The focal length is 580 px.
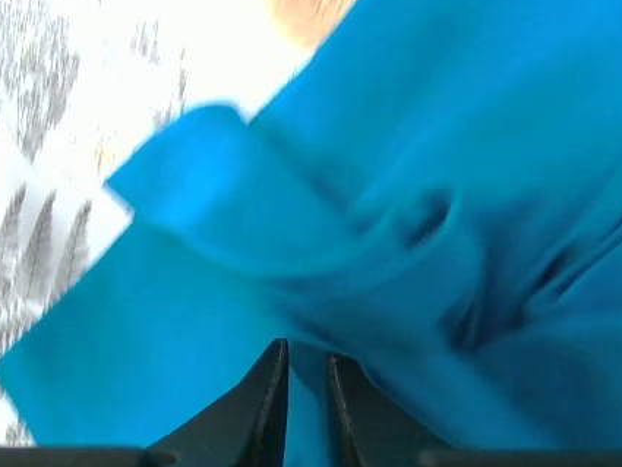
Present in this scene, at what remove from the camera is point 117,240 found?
188mm

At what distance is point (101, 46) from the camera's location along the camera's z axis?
215mm

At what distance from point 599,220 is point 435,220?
1.44 inches

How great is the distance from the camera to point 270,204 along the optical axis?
155 mm

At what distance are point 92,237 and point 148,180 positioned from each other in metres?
0.052

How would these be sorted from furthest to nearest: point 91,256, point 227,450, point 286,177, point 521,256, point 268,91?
point 91,256 > point 268,91 > point 286,177 > point 521,256 > point 227,450

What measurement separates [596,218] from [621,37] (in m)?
0.041

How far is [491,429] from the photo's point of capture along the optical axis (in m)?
0.133

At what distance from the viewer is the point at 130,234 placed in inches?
7.29

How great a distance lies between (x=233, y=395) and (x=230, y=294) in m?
0.065

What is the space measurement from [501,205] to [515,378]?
1.60 inches

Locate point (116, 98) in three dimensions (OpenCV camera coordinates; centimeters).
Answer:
(-7.0, -4.8, 21.1)

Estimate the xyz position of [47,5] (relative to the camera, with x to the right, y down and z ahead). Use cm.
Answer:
(-10.3, -8.9, 23.0)

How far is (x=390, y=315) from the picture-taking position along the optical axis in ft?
0.455

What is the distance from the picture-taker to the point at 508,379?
0.133 m

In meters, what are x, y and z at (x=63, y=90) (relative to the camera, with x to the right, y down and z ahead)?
(-0.095, -0.055, 0.224)

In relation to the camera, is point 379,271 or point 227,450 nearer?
point 227,450

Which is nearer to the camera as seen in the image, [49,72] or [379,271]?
[379,271]

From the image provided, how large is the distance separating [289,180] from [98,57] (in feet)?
0.351

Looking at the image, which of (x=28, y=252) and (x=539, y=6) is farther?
(x=28, y=252)

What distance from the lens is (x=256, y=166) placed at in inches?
6.23

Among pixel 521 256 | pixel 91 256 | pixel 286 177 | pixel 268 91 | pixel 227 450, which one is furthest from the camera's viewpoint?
pixel 91 256

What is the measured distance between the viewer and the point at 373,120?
0.504ft
